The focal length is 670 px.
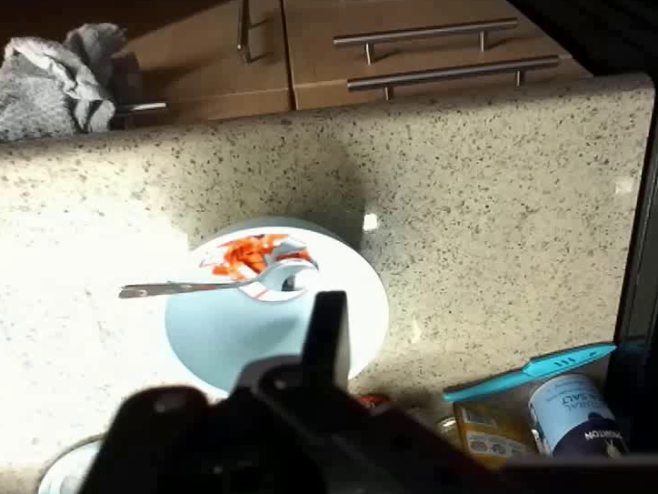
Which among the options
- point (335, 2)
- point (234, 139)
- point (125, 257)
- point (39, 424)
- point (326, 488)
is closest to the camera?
point (326, 488)

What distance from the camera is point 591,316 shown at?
26.79 inches

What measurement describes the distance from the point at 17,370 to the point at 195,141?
286 millimetres

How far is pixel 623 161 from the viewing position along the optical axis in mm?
578

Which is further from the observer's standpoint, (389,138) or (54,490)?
(54,490)

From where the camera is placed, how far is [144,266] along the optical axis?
1.964ft

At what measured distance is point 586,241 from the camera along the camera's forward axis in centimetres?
62.6

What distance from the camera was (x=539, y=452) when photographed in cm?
70.7

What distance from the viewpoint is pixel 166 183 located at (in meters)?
0.558

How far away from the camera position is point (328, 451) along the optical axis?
0.313 feet

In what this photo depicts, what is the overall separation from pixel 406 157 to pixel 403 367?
0.803ft

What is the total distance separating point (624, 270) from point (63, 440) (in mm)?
592

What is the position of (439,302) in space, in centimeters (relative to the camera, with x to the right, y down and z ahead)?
(11.0, 5.5, 65.3)

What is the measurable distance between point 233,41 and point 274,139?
33.0 centimetres

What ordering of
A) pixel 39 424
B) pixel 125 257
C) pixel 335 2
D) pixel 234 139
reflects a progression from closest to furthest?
1. pixel 234 139
2. pixel 125 257
3. pixel 39 424
4. pixel 335 2

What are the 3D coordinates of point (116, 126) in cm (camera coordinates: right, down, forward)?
(-18.2, -10.4, 60.5)

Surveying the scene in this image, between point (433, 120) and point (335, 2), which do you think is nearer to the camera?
point (433, 120)

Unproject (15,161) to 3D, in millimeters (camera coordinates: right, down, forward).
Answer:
(-235, -65, 539)

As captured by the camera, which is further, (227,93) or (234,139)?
(227,93)

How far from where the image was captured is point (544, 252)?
62.9cm

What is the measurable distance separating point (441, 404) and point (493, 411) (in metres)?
0.061

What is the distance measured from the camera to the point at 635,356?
672 mm

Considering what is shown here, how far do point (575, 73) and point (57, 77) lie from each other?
475mm
